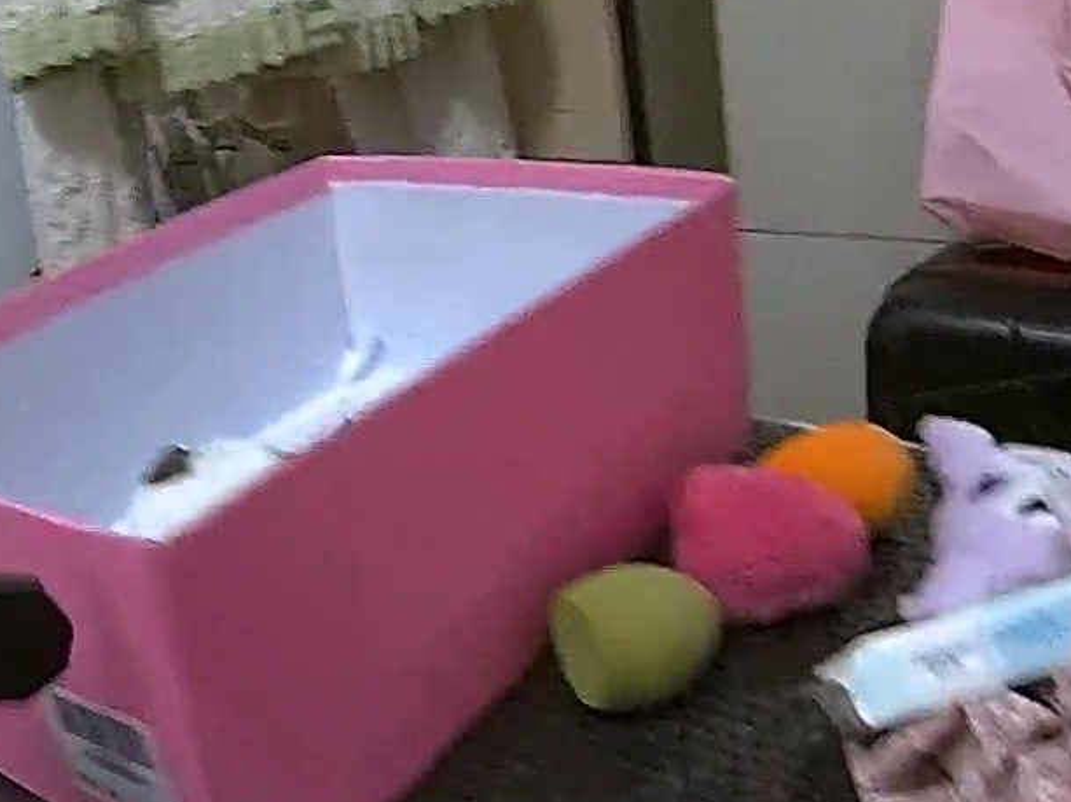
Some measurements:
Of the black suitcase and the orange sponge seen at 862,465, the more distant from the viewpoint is the black suitcase.
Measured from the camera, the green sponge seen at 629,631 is 14 inches away.
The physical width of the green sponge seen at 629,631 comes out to 2 inches.
